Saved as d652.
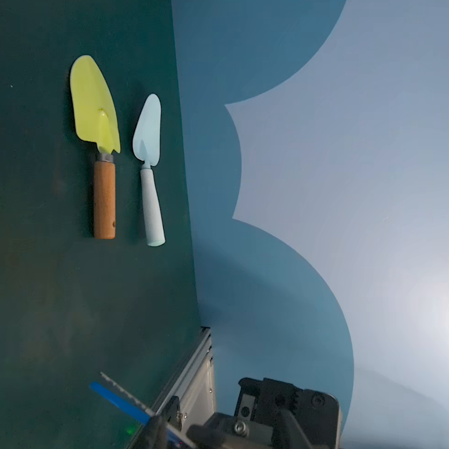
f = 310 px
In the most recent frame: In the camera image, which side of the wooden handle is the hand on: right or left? right
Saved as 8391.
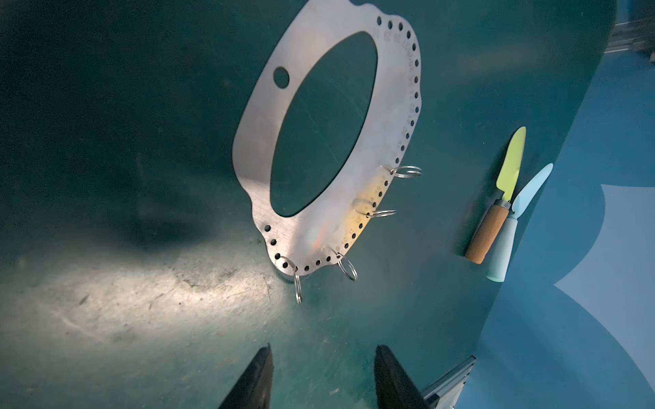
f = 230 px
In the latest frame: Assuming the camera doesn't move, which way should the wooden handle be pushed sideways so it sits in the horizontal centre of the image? left
